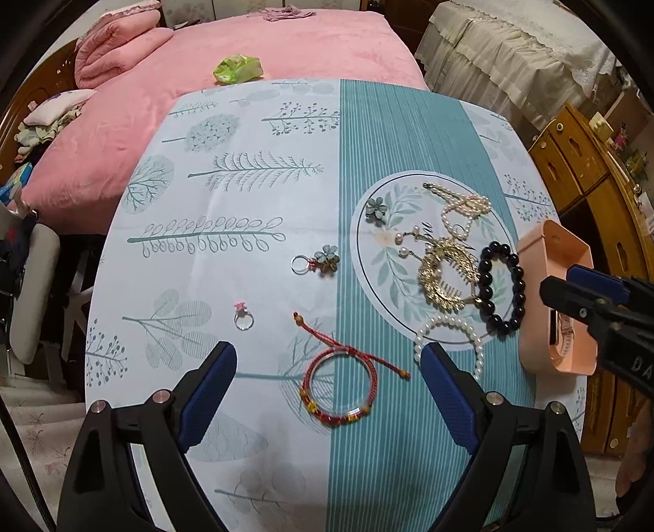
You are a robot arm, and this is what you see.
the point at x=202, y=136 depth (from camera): 11.0 inches
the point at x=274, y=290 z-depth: 8.4 inches
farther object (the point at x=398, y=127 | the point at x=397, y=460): the point at x=398, y=127
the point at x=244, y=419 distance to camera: 7.0 inches
